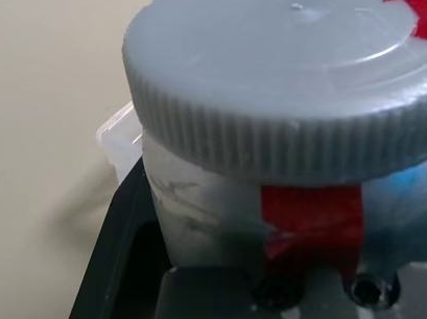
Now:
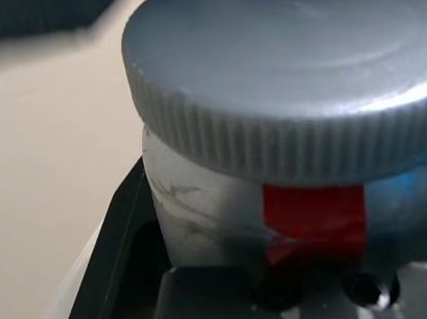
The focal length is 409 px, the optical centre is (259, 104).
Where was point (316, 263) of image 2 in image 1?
on the gripper
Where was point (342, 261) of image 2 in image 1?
on the gripper
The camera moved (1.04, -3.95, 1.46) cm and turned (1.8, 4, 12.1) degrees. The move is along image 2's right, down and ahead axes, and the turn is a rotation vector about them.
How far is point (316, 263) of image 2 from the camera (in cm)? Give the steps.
Same point in image 1: it moves with the camera, so can't triangulate
Estimated depth ≈ 6.5 cm
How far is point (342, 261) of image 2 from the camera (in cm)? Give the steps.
Same point in image 1: it moves with the camera, so can't triangulate
Estimated depth ≈ 6.5 cm
